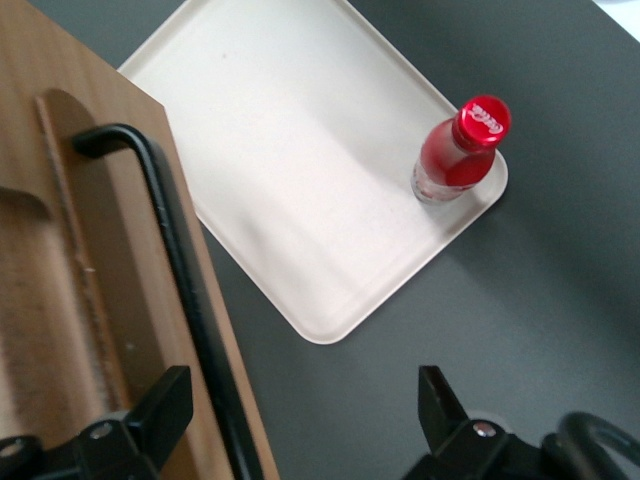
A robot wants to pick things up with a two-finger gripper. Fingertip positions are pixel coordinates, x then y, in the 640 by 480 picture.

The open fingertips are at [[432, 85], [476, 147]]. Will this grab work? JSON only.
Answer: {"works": false, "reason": "finger_hits_object"}

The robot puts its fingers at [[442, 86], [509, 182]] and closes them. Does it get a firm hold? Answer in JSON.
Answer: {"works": true}

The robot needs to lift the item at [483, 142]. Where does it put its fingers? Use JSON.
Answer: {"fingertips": [[417, 107], [516, 174]]}

